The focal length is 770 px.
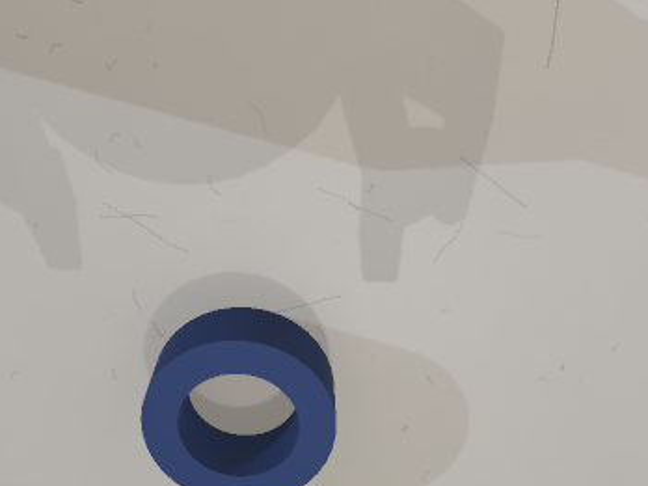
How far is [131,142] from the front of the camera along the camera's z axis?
190 mm

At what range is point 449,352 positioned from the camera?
0.700 ft

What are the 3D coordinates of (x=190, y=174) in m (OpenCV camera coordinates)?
(-0.033, -0.017, 0.194)

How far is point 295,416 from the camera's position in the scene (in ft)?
0.71

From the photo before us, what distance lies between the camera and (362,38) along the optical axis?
0.18 m

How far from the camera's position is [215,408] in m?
0.22

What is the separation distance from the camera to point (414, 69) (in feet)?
0.61

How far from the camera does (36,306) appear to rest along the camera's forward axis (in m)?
0.21

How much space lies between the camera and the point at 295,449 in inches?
7.92

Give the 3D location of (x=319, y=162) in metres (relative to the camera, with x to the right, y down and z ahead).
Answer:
(-0.001, -0.020, 0.193)

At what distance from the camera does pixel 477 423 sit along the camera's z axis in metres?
0.22

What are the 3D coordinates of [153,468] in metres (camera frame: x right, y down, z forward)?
(-0.051, 0.067, 0.226)
